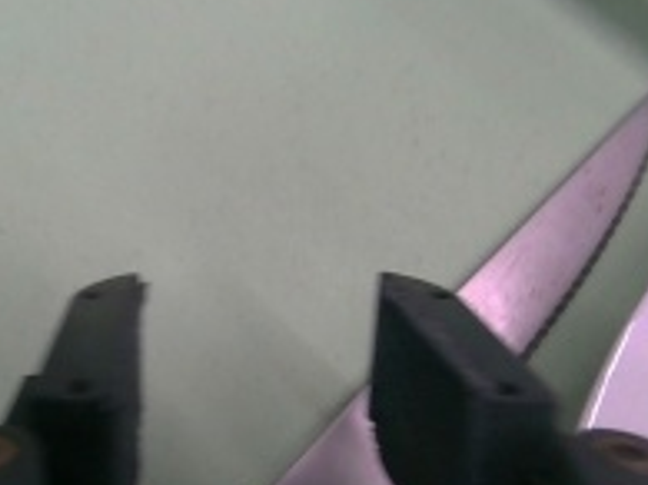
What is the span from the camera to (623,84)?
16.5 cm

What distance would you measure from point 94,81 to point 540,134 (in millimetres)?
97

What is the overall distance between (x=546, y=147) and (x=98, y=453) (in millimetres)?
121

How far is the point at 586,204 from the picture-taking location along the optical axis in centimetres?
15.7

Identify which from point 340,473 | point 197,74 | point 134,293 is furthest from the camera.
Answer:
point 197,74

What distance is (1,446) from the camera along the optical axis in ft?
0.211

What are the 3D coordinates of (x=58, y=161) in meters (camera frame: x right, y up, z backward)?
(-0.060, 0.019, -0.157)

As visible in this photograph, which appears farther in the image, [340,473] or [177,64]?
[177,64]

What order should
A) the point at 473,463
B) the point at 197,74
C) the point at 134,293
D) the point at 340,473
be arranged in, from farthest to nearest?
the point at 197,74 → the point at 340,473 → the point at 134,293 → the point at 473,463

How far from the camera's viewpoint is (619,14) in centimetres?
16.6

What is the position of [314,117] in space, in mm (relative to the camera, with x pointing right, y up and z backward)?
(-3, 27, -162)

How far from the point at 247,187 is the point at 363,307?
0.117ft

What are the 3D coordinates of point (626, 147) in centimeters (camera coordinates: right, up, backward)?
(6.0, 1.9, -16.0)

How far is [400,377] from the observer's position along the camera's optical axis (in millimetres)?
92

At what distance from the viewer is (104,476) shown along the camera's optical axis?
0.070m

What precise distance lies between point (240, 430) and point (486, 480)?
7.8 cm

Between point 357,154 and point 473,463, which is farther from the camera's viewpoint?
point 357,154

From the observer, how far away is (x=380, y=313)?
0.324 ft

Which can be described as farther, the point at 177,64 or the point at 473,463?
the point at 177,64

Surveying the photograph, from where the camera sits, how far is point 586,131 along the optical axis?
16.2cm

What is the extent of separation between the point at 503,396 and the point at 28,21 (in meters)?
0.143

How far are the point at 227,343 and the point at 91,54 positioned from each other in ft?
0.245

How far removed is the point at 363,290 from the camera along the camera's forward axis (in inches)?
6.01
